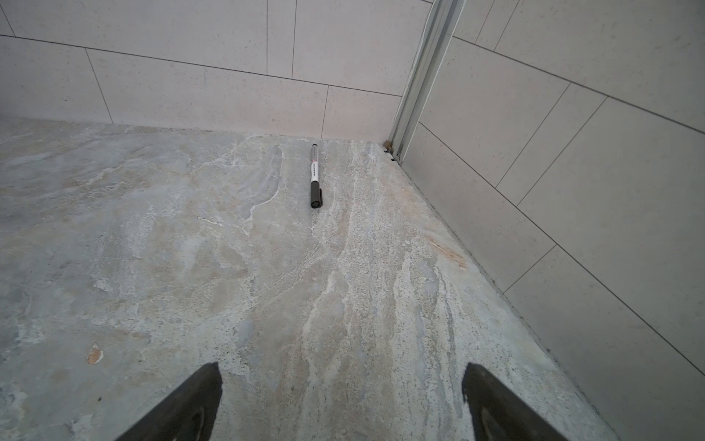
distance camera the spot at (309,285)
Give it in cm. 21.5 cm
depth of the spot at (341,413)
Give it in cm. 15.4 cm
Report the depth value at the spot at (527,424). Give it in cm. 6.6 cm
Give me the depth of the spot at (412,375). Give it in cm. 17.9 cm
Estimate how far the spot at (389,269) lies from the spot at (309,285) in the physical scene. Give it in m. 0.081 m
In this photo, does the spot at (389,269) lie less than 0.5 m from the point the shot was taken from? Yes
